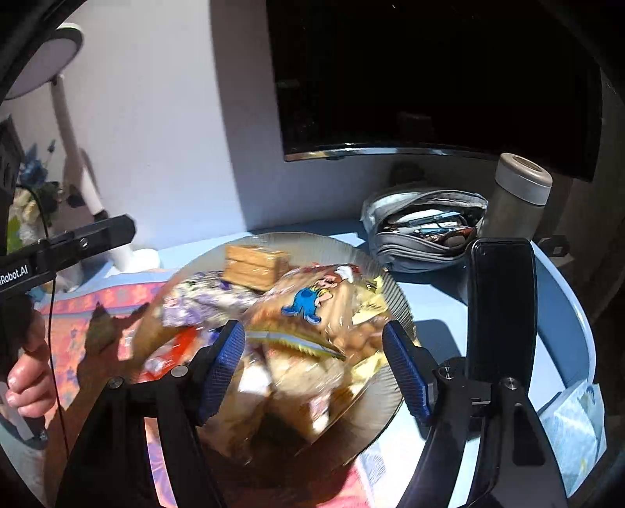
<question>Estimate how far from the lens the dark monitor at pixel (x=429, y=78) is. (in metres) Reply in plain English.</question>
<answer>In camera coordinates, the dark monitor at pixel (x=429, y=78) has a depth of 0.206 m.</answer>
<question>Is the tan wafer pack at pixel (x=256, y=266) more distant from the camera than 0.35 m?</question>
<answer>nope</answer>
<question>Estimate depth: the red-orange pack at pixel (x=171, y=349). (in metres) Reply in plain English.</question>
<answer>In this image, the depth of the red-orange pack at pixel (x=171, y=349) is roughly 0.160 m.</answer>
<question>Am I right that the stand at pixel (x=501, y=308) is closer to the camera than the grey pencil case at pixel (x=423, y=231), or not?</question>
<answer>yep</answer>
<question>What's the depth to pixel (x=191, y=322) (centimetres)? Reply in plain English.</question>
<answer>In this image, the depth of pixel (x=191, y=322) is roughly 18.0 cm.</answer>
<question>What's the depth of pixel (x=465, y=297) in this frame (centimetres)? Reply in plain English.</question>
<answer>The distance from the camera to pixel (x=465, y=297) is 28.1 cm.</answer>
